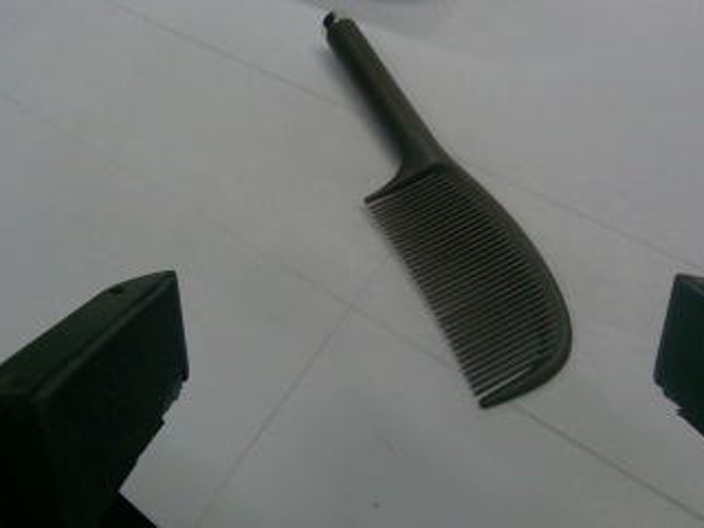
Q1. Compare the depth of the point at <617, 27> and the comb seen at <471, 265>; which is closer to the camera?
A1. comb seen at <471, 265>

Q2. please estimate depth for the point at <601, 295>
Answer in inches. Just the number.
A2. 7.7

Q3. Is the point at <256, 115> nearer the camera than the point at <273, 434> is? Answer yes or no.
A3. no

